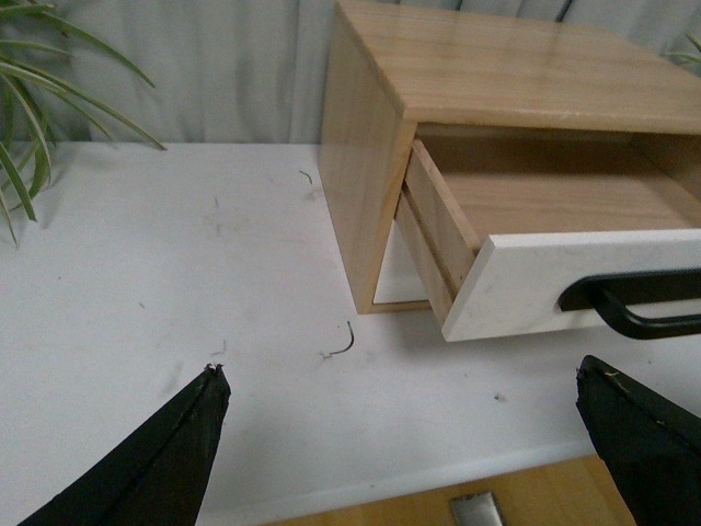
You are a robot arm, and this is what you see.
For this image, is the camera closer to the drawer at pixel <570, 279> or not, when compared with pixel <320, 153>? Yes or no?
Yes.
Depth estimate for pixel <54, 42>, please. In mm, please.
454mm.
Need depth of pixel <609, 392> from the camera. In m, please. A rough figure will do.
0.09m.
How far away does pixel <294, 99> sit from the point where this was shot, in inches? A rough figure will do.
22in.
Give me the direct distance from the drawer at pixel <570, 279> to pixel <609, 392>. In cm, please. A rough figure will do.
16cm.
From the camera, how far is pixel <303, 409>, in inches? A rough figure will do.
13in.
